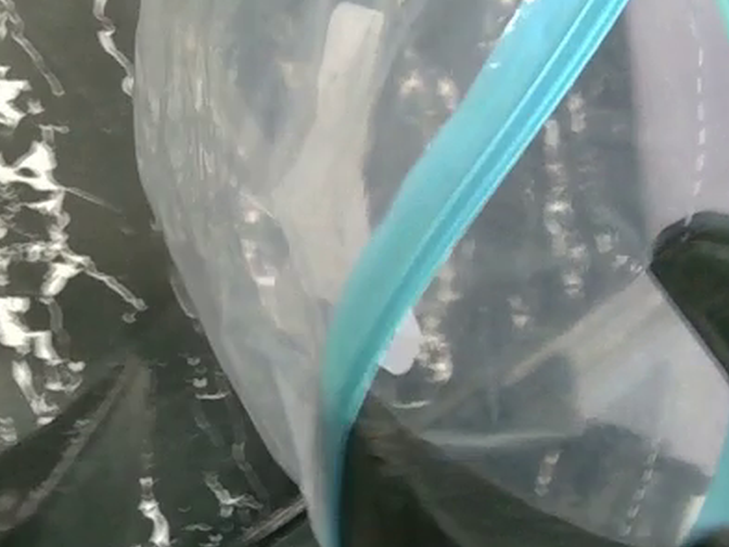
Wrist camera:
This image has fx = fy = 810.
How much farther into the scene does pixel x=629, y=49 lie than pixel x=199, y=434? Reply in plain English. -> The extra depth of pixel x=629, y=49 over pixel x=199, y=434 is 0.24 meters.
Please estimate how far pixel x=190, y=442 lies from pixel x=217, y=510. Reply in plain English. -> Measured point to point, pixel x=190, y=442 and pixel x=217, y=510 are 0.05 meters apart.
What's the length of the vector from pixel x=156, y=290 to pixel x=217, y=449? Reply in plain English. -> Between pixel x=156, y=290 and pixel x=217, y=449, the distance is 0.10 meters.
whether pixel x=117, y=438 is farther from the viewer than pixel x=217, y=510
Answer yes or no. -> no
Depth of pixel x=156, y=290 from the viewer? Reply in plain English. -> From where the picture was taken, pixel x=156, y=290 is about 0.39 meters away.
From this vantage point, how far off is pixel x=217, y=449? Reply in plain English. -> Judging by eye, pixel x=217, y=449 is 0.43 meters from the camera.
